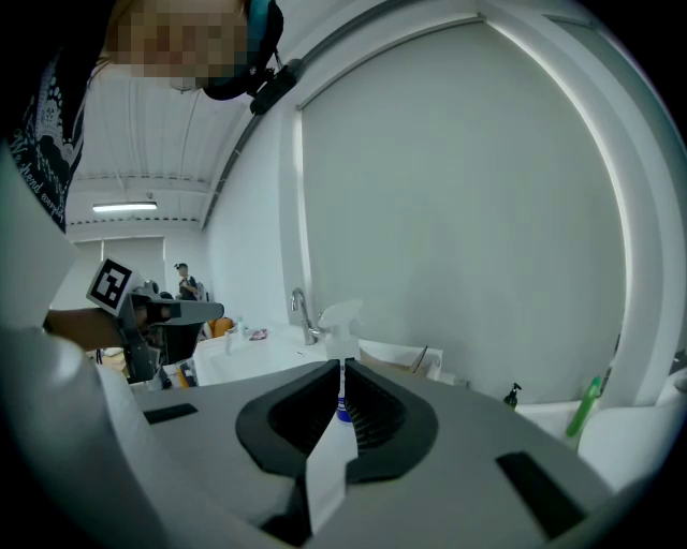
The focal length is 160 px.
The spot at (429, 165) sits 546 mm from the camera.
In the real scene, the spot at (429, 165) and the spot at (428, 183) are separated by 83 mm, point to point.
Relative to the camera, the spot at (428, 183) is deeper than the spot at (479, 234) by 90 mm.
The spot at (222, 299) has a depth from the camera of 2137 mm.
Between the spot at (486, 224) and the spot at (394, 329), the more distant from the lens is the spot at (394, 329).
